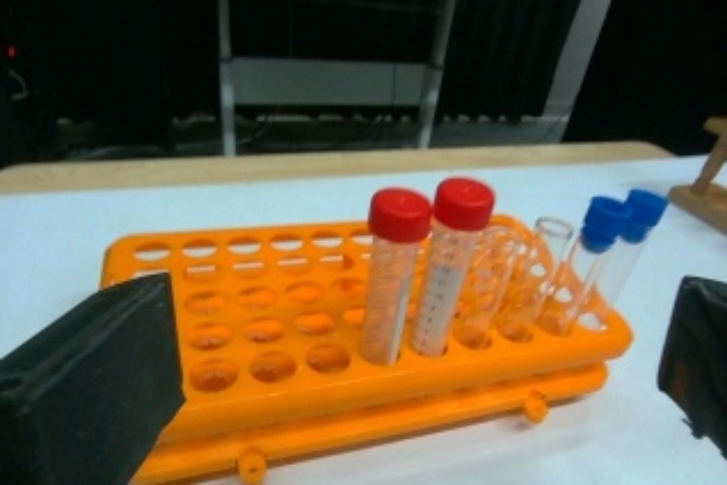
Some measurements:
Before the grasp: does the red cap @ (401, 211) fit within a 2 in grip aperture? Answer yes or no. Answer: Yes.
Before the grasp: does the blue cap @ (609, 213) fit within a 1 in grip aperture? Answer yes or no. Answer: Yes.
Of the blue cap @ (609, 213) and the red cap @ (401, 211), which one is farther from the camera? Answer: The blue cap.
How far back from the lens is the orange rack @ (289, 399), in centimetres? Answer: About 19.0 cm.
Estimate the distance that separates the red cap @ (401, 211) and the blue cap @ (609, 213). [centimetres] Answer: About 8.8 cm.
